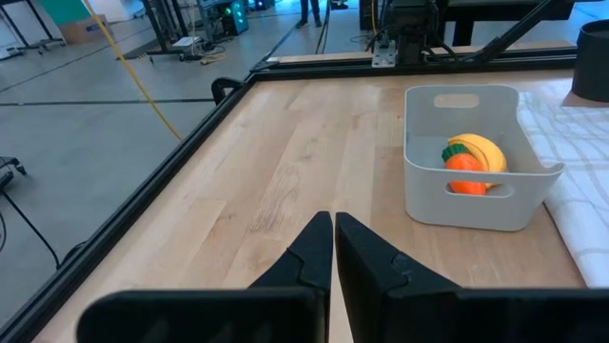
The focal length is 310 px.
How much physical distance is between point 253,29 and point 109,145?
365.0cm

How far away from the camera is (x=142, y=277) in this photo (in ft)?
1.108

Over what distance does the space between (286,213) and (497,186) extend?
0.235 meters

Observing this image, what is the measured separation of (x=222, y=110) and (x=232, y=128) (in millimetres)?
71

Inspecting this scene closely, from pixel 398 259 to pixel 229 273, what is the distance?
290 millimetres

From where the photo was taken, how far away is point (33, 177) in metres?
2.390

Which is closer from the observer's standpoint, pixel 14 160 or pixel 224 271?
pixel 224 271

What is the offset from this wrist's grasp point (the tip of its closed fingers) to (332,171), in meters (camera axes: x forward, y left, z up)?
(0.336, -0.027, 0.025)

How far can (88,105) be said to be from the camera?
352.2cm

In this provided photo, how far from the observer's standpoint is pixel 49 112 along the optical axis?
3.489 metres

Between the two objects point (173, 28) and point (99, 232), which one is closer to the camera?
point (99, 232)

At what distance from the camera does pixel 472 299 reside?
3.5 cm

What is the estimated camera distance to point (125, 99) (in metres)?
3.510

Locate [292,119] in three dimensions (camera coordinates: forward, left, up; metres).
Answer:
(0.586, 0.027, 0.105)

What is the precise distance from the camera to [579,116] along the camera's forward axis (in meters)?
0.454

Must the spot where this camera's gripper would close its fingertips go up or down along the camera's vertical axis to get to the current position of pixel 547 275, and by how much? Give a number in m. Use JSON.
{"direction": "down", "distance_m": 0.073}

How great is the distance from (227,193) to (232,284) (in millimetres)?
150

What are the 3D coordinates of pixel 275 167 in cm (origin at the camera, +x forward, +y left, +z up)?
(47.1, 4.8, 1.2)

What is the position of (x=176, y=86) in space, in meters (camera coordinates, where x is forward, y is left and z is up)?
(3.644, 1.550, 1.052)

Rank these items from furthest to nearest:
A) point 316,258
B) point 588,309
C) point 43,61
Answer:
point 43,61 > point 316,258 > point 588,309

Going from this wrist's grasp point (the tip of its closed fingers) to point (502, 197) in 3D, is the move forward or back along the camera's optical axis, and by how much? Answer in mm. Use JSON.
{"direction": "forward", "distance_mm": 183}

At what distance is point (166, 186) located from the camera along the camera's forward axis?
468mm

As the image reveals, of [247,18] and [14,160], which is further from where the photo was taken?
[247,18]

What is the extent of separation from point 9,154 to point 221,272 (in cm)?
357.9

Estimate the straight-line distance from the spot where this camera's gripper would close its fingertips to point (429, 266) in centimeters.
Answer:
23.6

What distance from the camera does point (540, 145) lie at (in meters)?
0.388

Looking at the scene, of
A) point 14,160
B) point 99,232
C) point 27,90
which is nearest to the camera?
point 99,232
